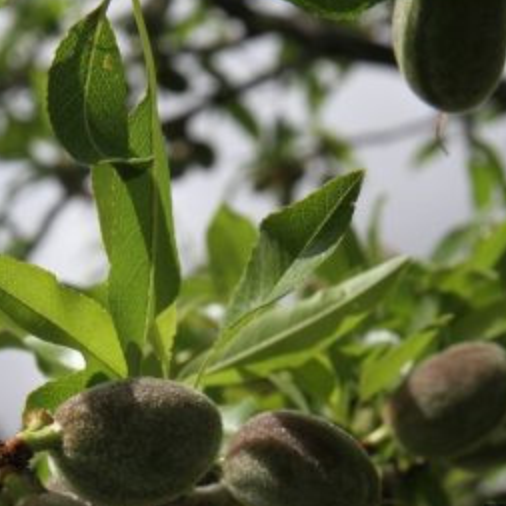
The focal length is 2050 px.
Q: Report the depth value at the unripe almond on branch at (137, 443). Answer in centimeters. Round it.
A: 38cm
